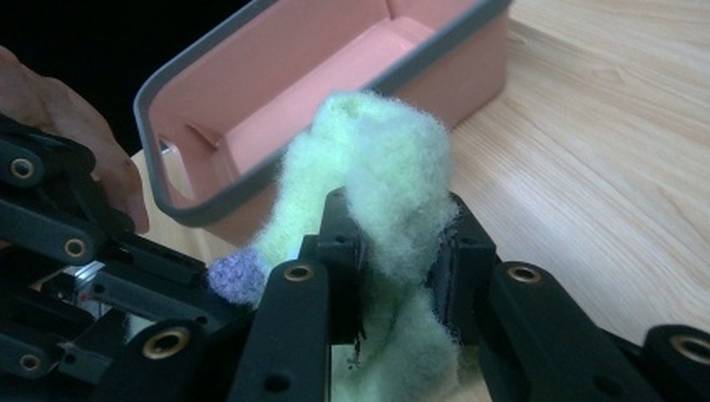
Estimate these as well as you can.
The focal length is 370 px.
How far would I have to move to get from the pink bin seen at [277, 101] to the green glove seen at [385, 178] in a straight line in mm? Digits only.
318

How far would I have to move to get from the point at [407, 173] to the point at [196, 133] in a straight line in mm? Digits only.
322

How far would I have to move to get from the point at [494, 282] to the point at [422, 228] in a straight line in mm? Digits only.
20

How far would I have to move to get from the point at [618, 86] to the point at [168, 188] in a straight line in mm? Digits only.
309

Compare the pink bin seen at [277, 101] with the green glove seen at [385, 178]: which one is closer to the camera?
green glove

